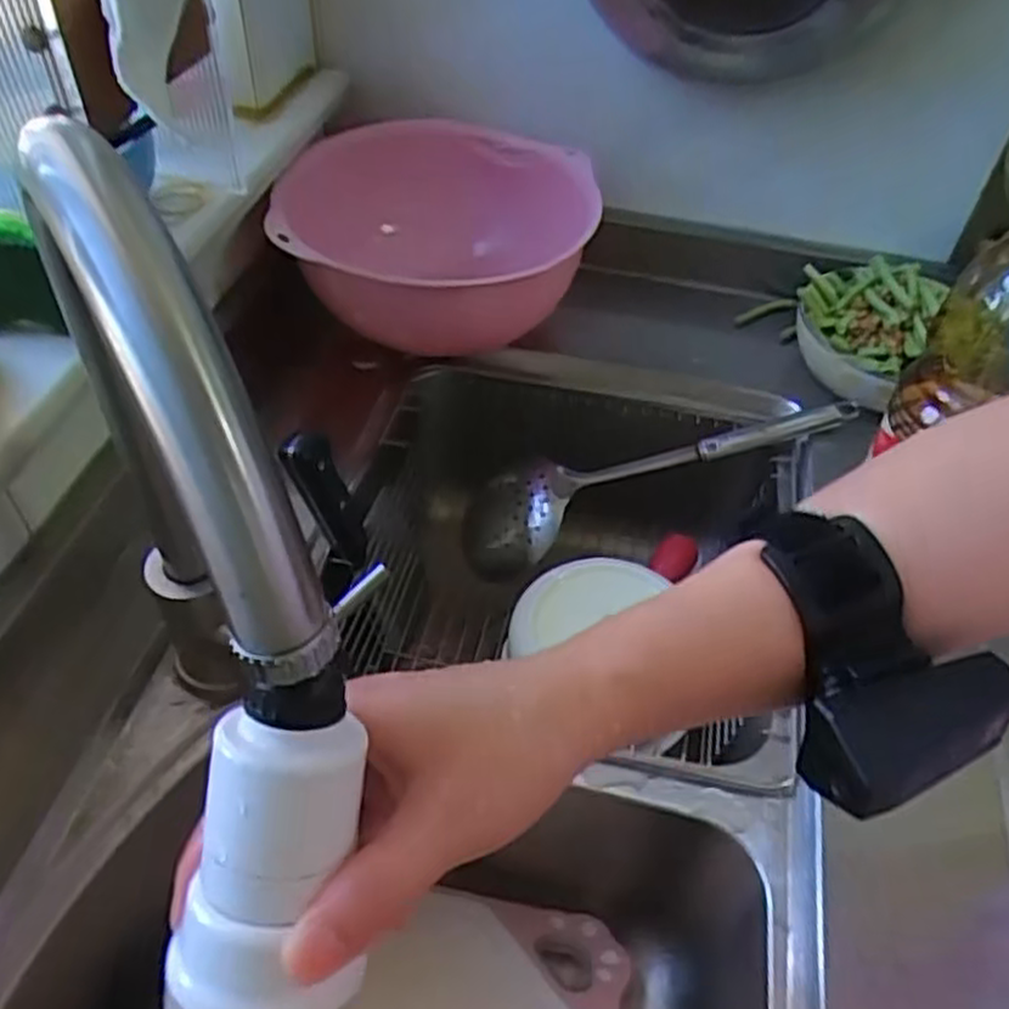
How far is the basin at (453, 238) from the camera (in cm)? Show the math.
Edges: (264, 221), (600, 221)
Actual size across the view ≈ 26.6 cm
Apparent size = 600 − 264 = 336 px
Focal length ≈ 850 px
Distance from the camera = focal length × actual size / apparent size = 850 × 26.6 / 336 = 67.3 cm
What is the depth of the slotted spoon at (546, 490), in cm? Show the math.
Edges: (482, 577), (851, 403)
Actual size across the view ≈ 32.5 cm
Apparent size = √((851 − 482)² + (577 − 403)²) = 408 px
Distance from the camera = focal length × actual size / apparent size = 850 × 32.5 / 408 = 67.7 cm
